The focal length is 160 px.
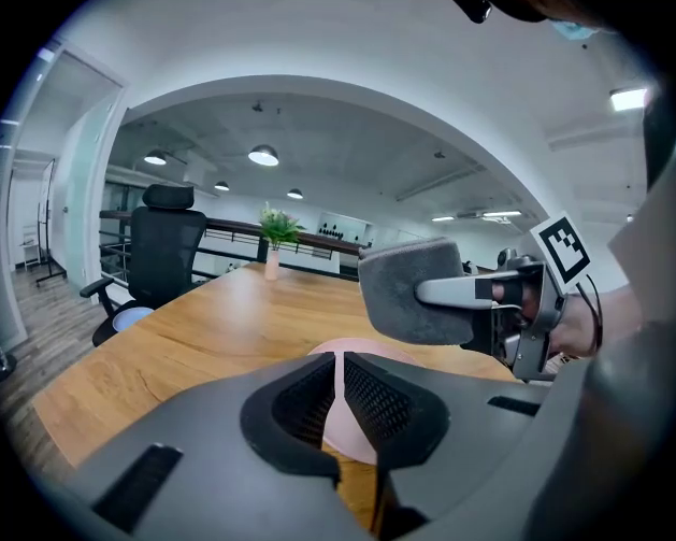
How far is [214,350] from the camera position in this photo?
24.2 centimetres

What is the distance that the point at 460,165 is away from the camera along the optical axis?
8.521 ft

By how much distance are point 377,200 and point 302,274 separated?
17.527ft

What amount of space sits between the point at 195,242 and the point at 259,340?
92.2 cm

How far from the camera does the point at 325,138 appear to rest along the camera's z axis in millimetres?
2935

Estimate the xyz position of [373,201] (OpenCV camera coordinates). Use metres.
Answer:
(1.244, -2.425, 5.358)

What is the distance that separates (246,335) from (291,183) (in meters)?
5.540

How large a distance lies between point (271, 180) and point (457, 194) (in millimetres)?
5648

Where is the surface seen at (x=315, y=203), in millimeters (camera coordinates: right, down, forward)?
(-784, -2319, 5347)

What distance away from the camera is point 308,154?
358.8cm

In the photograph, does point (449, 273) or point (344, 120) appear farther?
point (344, 120)

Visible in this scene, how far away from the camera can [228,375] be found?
0.672ft

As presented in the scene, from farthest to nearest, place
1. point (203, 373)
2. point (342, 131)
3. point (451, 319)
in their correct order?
point (342, 131) > point (203, 373) > point (451, 319)

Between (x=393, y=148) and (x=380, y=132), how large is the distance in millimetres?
530

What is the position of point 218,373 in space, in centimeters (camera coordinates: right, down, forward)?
(-19.4, 16.8, 20.0)

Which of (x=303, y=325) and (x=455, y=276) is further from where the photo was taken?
(x=303, y=325)

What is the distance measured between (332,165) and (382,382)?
16.185 feet

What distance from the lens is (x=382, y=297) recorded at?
0.171 meters

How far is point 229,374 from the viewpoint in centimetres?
20.7

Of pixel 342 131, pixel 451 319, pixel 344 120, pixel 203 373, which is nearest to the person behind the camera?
pixel 451 319

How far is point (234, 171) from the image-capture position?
4.279 m

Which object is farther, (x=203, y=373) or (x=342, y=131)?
(x=342, y=131)

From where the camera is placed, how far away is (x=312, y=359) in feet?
0.302
